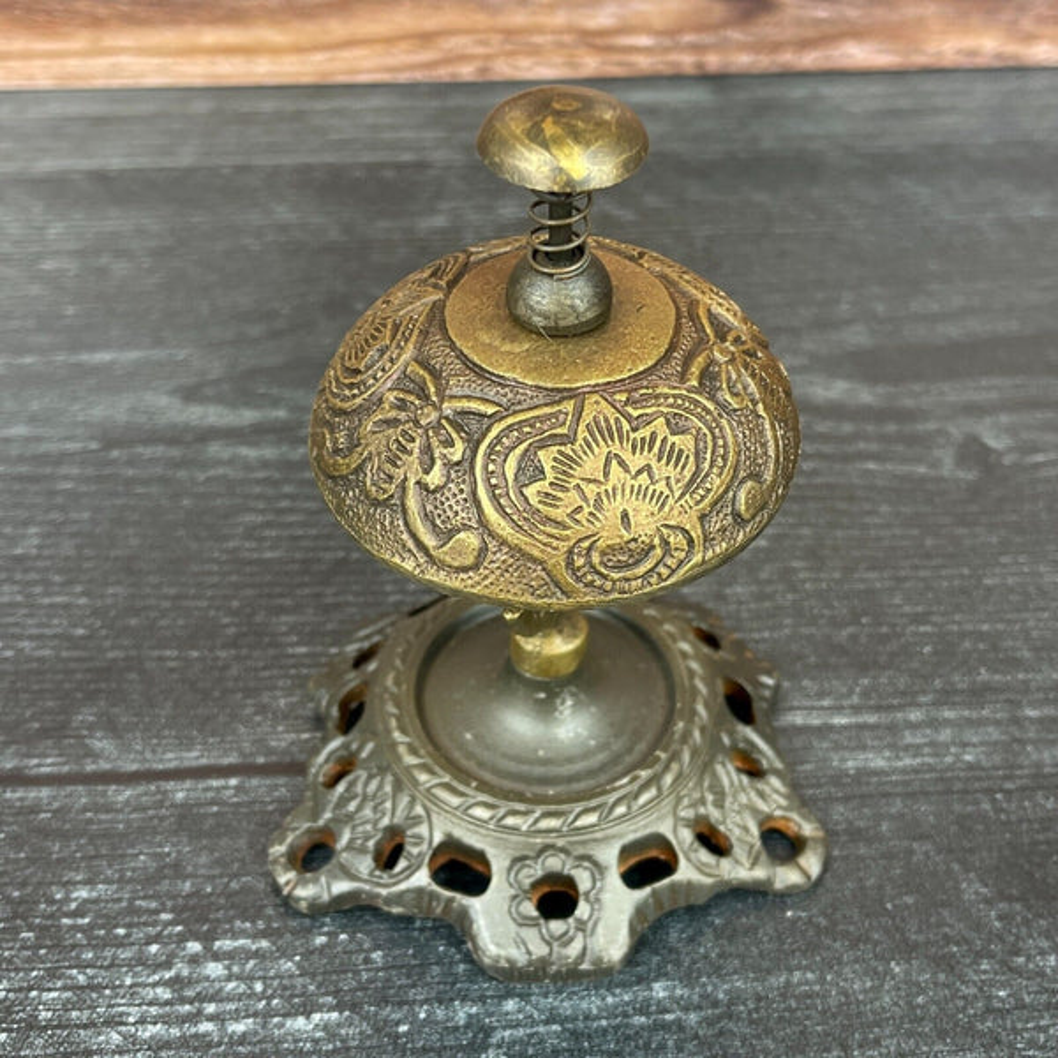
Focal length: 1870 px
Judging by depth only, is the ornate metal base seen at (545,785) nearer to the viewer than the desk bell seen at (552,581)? no
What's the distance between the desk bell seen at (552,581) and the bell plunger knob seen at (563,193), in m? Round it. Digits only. 0.06
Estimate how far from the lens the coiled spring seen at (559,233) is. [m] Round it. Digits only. 0.29
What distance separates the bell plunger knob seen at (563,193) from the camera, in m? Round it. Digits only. 0.28
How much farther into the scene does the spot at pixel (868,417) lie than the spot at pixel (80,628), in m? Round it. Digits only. 0.07
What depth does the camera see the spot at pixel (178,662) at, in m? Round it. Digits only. 0.40
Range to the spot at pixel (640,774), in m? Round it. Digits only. 0.35
